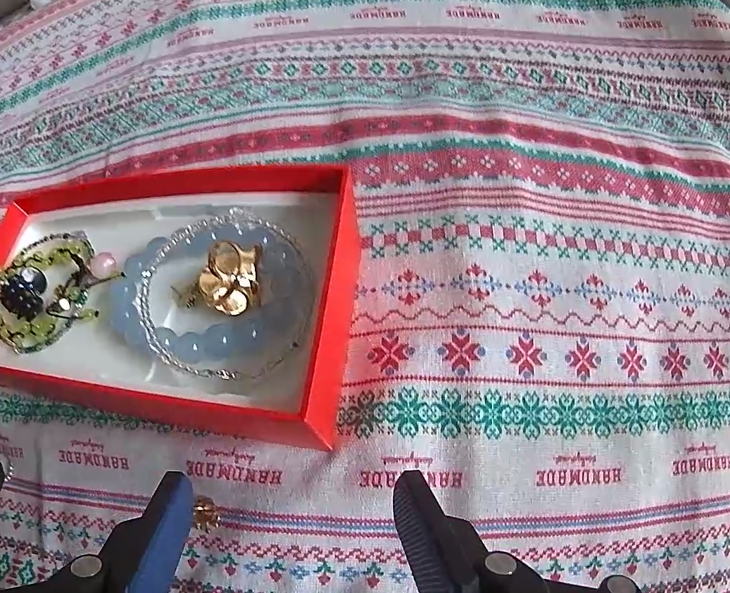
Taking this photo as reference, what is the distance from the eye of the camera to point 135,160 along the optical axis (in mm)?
236

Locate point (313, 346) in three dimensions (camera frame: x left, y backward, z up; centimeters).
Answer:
(1.5, -12.5, -1.5)

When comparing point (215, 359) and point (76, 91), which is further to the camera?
point (76, 91)

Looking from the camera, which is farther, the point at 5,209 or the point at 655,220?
the point at 5,209

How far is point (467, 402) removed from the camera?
0.170 m

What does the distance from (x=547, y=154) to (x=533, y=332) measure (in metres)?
0.110

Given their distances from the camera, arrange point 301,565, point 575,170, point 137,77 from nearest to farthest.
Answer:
point 301,565, point 575,170, point 137,77

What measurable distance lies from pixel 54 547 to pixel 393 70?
344mm

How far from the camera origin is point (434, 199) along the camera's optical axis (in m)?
0.215

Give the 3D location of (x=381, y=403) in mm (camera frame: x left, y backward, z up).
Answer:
(-7, -169, -42)

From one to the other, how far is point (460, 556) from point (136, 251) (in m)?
0.170

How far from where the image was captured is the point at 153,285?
0.527 feet

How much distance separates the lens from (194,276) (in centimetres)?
16.1

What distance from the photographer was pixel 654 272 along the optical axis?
194mm

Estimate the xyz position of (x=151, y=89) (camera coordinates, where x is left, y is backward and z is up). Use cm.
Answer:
(14.0, -25.4, 15.3)

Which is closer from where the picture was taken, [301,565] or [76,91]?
[301,565]

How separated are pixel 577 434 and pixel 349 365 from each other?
0.105 m

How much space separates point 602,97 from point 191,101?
275 millimetres

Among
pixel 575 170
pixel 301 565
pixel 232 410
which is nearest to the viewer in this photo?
pixel 232 410

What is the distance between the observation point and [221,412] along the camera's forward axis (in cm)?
12.2

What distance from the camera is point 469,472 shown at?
0.519 ft

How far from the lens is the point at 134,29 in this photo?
30.2 cm

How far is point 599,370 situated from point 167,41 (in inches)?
14.85
